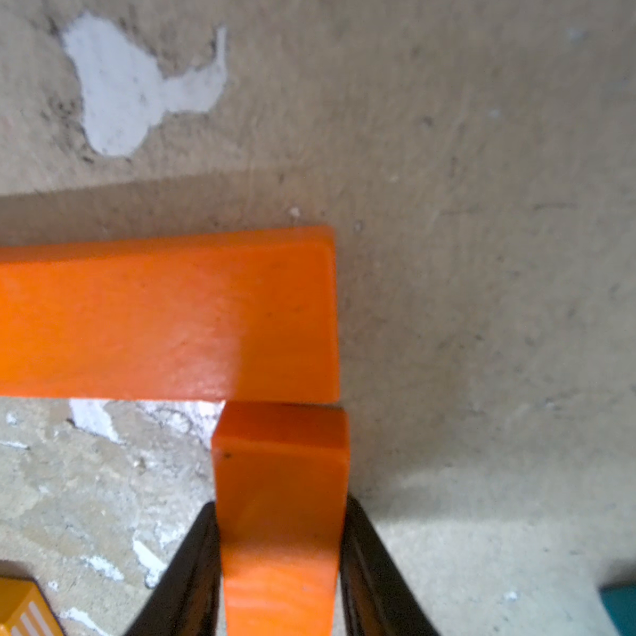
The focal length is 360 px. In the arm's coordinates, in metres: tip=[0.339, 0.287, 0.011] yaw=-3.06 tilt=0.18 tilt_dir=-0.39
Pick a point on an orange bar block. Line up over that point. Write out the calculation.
Orange bar block: pixel (124, 312)
Spot straight below the gripper: (280, 519)
Gap right in the image ≈ -0.027 m
Gap up in the image ≈ 0.058 m
Image right, in the arm's axes = (cos(yaw), sin(yaw)) = (cos(-3.06), sin(-3.06)) = (-0.997, -0.082)
Image up, in the arm's axes = (-sin(yaw), cos(yaw)) = (0.082, -0.997)
Move = gap right · image right + gap up · image up = -0.027 · (-0.997, -0.082) + 0.058 · (0.082, -0.997) = (0.032, -0.056) m
Target = tip + move = (0.339, 0.287) + (0.032, -0.056) = (0.371, 0.231) m
Length of the move = √(0.032² + (-0.056)²) = 0.064 m
Lined up before moving (within 0.02 m)? 0.064 ≥ 0.02, so no
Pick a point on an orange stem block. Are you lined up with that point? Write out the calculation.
Orange stem block: pixel (282, 466)
Spot straight below the gripper: (280, 519)
Gap right in the image ≈ 0.001 m
Gap up in the image ≈ 0.027 m
Image right, in the arm's axes = (cos(yaw), sin(yaw)) = (cos(-3.06), sin(-3.06)) = (-0.997, -0.082)
Image up, in the arm's axes = (-sin(yaw), cos(yaw)) = (0.082, -0.997)
Move = gap right · image right + gap up · image up = 0.001 · (-0.997, -0.082) + 0.027 · (0.082, -0.997) = (0.001, -0.027) m
Target = tip + move = (0.339, 0.287) + (0.001, -0.027) = (0.340, 0.260) m
Length of the move = √(0.001² + (-0.027)²) = 0.027 m
Lined up (within 0.02 m)? 0.027 ≥ 0.02, so no
